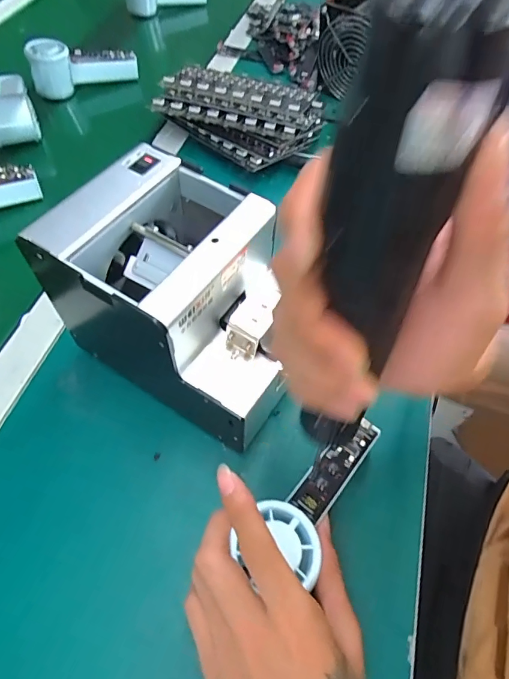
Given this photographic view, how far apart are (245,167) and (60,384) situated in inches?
13.06

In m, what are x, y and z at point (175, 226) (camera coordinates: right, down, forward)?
(-0.066, -0.094, 0.356)

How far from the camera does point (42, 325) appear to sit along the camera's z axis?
1.320ft

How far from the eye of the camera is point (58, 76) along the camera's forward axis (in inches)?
23.65

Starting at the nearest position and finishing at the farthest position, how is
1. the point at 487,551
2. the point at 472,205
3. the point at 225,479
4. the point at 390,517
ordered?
the point at 472,205 < the point at 225,479 < the point at 390,517 < the point at 487,551

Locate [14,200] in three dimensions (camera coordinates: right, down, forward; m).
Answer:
(-0.278, -0.160, 0.493)

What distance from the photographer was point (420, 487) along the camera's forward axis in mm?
358

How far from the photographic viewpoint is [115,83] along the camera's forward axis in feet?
2.134

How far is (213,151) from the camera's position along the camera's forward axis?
1.782 ft

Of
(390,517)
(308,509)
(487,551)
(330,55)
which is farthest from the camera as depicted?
(330,55)

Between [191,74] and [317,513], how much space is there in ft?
1.891

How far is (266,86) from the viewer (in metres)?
0.566

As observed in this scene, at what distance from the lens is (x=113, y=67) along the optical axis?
633 millimetres

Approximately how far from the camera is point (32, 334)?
400mm

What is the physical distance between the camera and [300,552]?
260 mm

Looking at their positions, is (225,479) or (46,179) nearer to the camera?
(225,479)

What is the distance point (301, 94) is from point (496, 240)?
51.5 centimetres

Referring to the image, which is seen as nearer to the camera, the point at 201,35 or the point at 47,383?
the point at 47,383

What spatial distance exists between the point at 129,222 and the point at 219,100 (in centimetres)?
32.6

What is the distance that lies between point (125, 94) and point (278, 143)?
31.7 centimetres

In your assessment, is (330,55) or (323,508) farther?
(330,55)

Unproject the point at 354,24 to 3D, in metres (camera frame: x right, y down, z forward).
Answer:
(0.127, -0.401, 0.543)

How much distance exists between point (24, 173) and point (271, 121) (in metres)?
0.294
